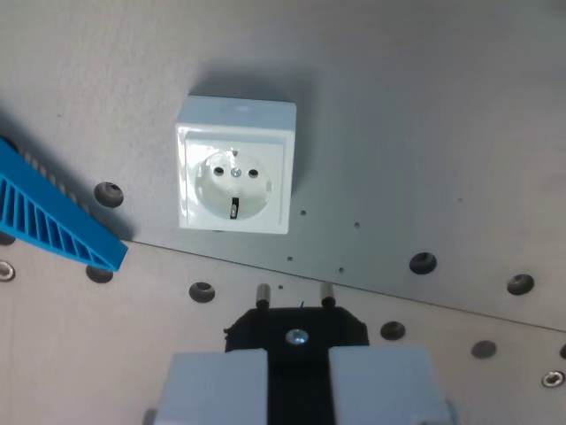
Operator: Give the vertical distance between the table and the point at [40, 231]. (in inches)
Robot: 1.2 inches
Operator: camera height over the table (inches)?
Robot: 12.0 inches
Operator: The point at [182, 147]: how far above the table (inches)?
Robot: 1.9 inches
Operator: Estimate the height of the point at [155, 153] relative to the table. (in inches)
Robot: 0.0 inches
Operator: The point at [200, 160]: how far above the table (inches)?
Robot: 2.0 inches
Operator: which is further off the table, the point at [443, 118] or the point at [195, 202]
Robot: the point at [195, 202]
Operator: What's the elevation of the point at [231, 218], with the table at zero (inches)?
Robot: 2.0 inches
